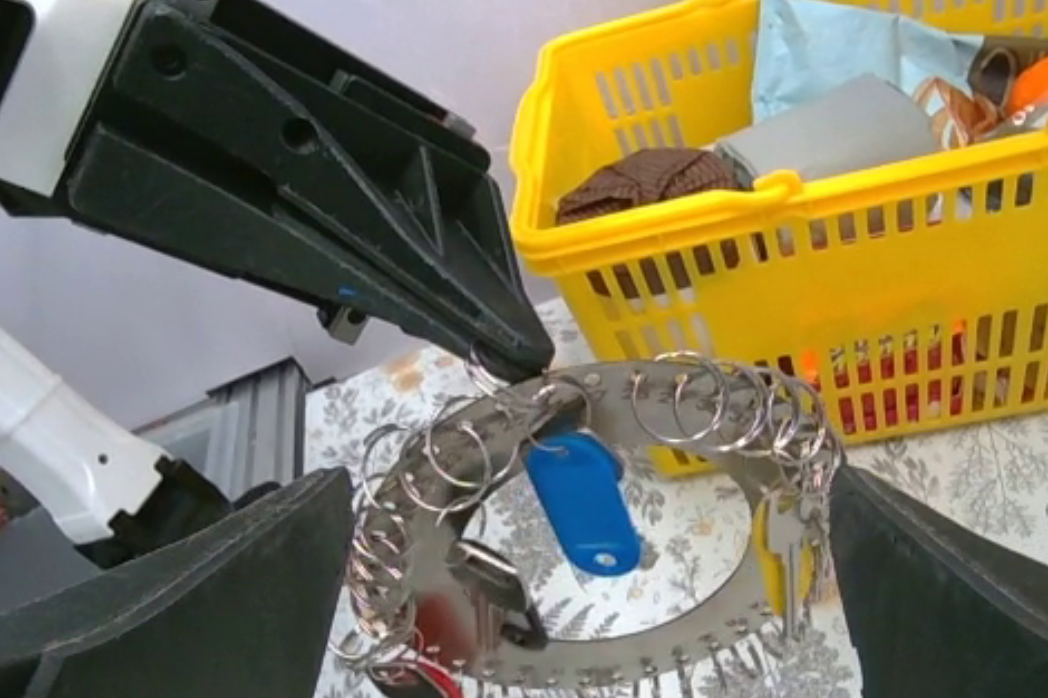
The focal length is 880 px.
[INFO] width of the blue key in scene: 0.02 meters.
